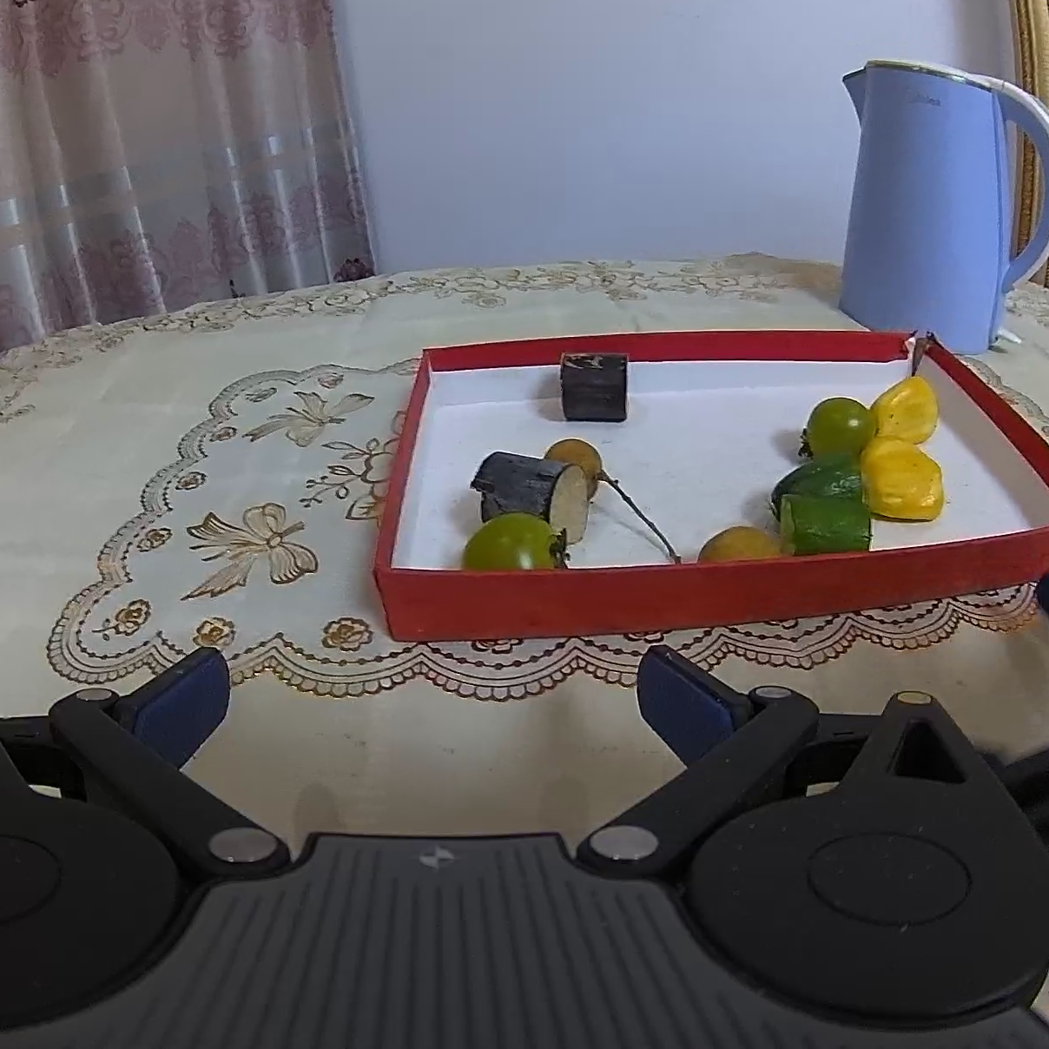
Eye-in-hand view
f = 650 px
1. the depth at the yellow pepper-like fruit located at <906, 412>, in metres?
0.265 metres, roughly.
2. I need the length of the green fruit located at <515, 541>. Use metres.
0.029 metres end to end.
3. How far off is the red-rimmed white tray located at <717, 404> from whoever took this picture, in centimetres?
Maybe 33.1 centimetres.
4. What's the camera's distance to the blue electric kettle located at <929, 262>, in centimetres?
Depth: 36.6 centimetres.
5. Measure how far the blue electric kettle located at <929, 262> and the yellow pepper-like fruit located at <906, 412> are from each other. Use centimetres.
approx 21.9 centimetres
